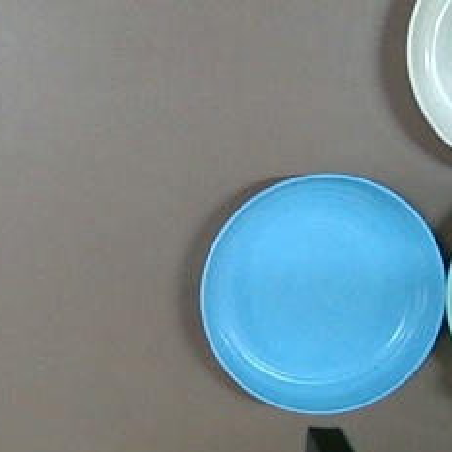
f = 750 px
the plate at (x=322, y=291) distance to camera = 62.0 cm
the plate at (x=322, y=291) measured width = 19.6 cm
